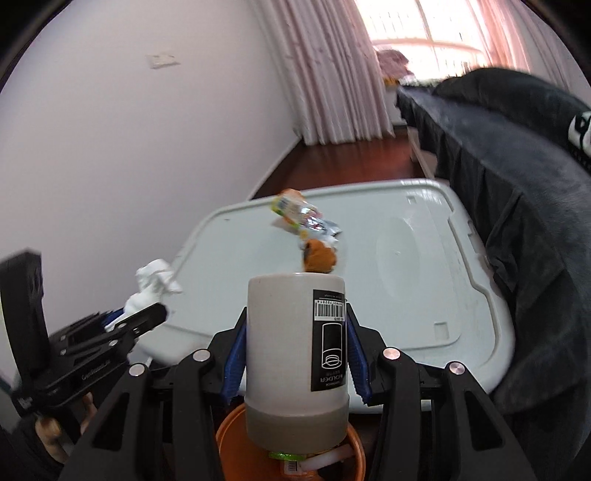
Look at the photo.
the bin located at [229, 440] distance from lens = 28.7 cm
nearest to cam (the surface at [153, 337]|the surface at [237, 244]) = The surface at [153, 337]
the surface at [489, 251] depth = 23.5 cm
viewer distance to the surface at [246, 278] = 40.1 cm
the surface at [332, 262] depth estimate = 36.0 cm
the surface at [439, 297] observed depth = 26.1 cm
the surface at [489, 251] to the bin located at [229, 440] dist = 51.1 cm
